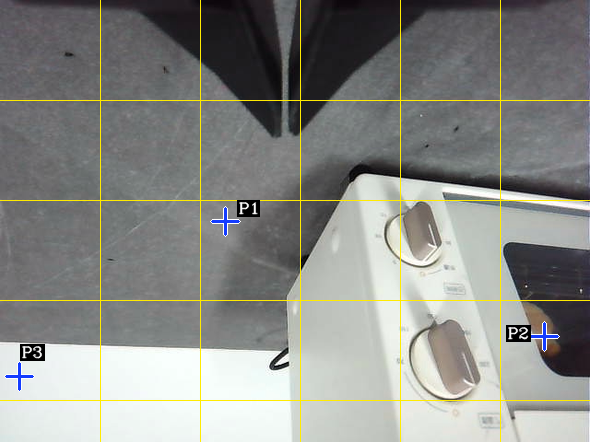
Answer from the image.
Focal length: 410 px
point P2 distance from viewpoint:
25.1 cm
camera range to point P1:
38.1 cm
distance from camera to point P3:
60.7 cm
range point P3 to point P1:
46.1 cm
